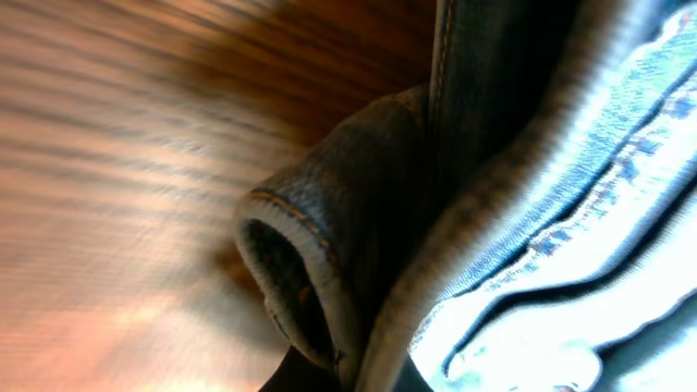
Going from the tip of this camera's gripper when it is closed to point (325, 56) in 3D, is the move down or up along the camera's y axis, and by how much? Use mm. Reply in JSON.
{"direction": "up", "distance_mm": 65}

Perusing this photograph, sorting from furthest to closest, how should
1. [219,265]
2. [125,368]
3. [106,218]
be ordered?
[125,368] → [219,265] → [106,218]

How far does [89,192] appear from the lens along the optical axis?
3.36 inches

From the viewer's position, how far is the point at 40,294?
4.05 inches

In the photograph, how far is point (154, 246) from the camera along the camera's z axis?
101 mm

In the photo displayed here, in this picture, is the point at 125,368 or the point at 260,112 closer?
the point at 260,112

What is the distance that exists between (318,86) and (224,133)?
2.5cm

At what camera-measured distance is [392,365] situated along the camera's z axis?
0.06m

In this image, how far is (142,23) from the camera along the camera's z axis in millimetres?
66

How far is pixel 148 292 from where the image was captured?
112mm

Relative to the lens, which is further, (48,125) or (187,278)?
(187,278)

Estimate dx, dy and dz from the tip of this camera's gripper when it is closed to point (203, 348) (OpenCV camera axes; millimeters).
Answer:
(-57, 27, 44)

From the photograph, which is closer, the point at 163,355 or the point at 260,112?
the point at 260,112

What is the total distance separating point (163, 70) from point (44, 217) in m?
0.05

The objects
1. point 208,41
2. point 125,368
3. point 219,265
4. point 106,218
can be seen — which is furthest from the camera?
point 125,368

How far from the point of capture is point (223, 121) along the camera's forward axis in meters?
0.08

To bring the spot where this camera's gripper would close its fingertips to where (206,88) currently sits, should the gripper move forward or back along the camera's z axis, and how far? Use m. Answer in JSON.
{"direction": "back", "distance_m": 0.019}

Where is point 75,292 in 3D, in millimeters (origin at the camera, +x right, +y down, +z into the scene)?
(-83, 29, 106)

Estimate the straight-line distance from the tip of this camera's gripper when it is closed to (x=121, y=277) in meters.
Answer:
0.07

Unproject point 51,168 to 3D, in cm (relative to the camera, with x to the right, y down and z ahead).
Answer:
(-6.8, -0.7, 8.0)

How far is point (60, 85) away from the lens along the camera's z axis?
2.73 inches

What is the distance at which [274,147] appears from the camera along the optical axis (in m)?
0.09

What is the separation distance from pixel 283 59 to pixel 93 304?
0.10 meters

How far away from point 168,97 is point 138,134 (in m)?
0.01

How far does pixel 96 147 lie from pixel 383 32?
69 millimetres

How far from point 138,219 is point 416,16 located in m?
0.09

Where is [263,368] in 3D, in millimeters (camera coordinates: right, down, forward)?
(-39, 78, 159)
